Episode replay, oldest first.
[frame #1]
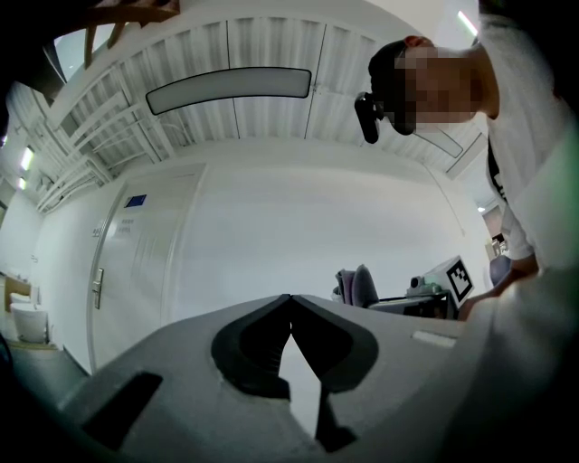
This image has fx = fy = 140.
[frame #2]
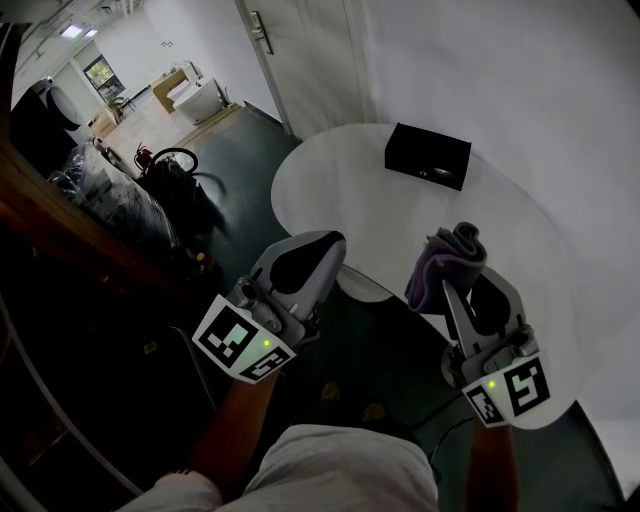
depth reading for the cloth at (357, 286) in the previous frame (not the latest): 0.17m
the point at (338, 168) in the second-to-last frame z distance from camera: 1.17m
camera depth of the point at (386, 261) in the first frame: 0.81m
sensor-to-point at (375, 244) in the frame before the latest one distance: 0.86m
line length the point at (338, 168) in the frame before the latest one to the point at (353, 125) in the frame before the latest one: 0.65m
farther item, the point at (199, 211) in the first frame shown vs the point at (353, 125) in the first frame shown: the point at (353, 125) in the first frame shown
